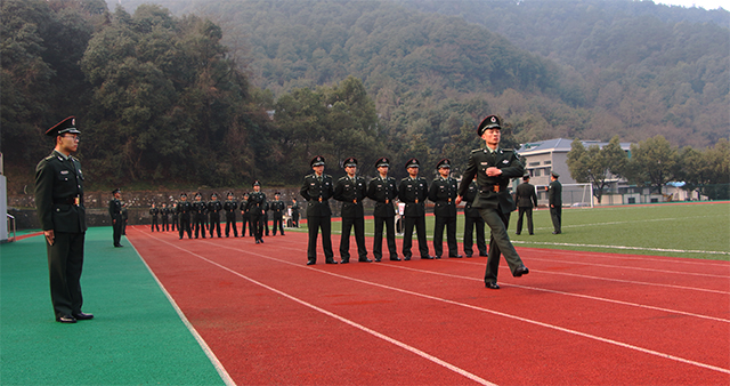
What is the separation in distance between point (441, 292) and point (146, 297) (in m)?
3.88

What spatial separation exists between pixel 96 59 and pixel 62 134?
156 feet

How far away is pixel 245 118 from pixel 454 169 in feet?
77.2

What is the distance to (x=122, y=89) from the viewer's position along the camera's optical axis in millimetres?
46219

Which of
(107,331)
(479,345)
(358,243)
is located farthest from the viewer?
(358,243)

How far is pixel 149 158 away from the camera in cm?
5031

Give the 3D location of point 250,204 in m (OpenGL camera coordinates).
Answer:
(-4.00, -0.42, -18.88)

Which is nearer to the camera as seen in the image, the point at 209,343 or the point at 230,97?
the point at 209,343

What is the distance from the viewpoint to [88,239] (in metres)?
23.1

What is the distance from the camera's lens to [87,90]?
50.0 m

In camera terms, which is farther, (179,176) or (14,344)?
(179,176)

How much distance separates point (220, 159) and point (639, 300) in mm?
50589

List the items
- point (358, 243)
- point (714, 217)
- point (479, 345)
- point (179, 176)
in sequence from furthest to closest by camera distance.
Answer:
point (179, 176) > point (714, 217) > point (358, 243) > point (479, 345)

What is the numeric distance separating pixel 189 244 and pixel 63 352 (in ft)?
46.7

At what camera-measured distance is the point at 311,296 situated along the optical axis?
22.4 feet

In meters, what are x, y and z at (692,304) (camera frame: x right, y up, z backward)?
(3.46, -1.17, -5.71)

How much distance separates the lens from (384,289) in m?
7.20

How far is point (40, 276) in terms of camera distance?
31.4 ft

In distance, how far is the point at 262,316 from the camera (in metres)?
5.61

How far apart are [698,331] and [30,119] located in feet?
171

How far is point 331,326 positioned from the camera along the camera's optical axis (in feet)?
16.9

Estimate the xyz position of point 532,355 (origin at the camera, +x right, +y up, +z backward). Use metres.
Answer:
(1.25, -1.21, -4.03)

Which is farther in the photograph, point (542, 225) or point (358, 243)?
point (542, 225)
